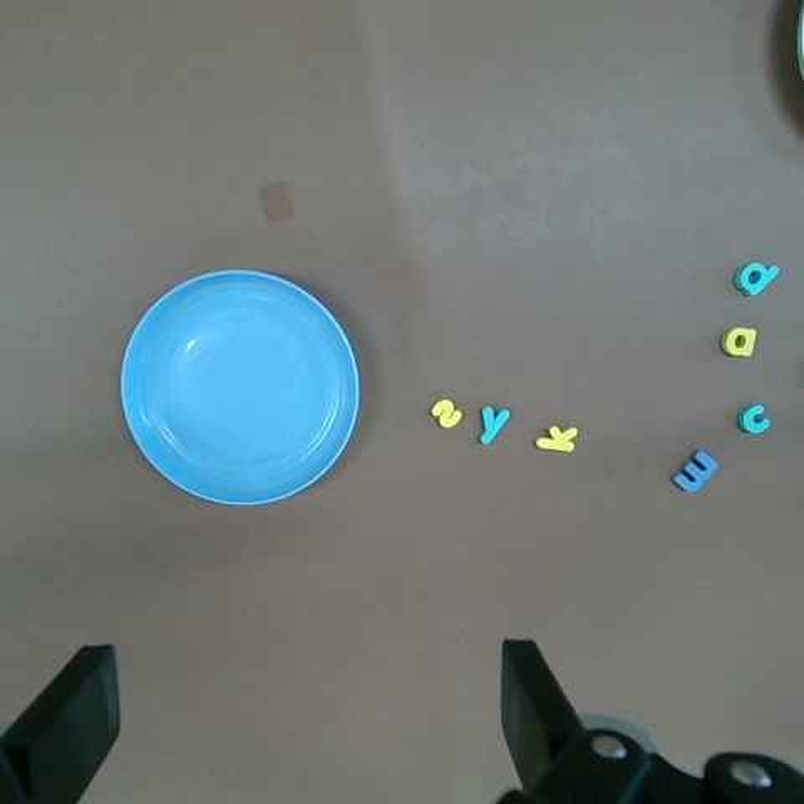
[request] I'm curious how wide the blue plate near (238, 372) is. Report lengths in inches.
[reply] roughly 7.7 in
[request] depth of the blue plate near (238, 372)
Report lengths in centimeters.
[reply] 56.1 cm, roughly.
